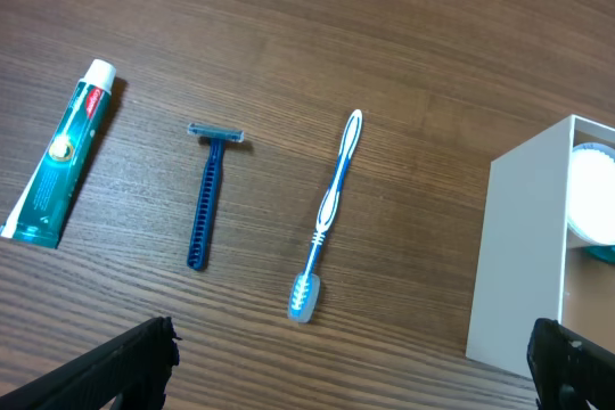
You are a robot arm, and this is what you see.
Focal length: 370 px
To place a caption next to the teal toothpaste tube outside the gap between the teal toothpaste tube and the gripper, should it sit to the left or right of the teal toothpaste tube?
Left
Would turning the camera left swing it away from or toward the teal toothpaste tube?
Toward
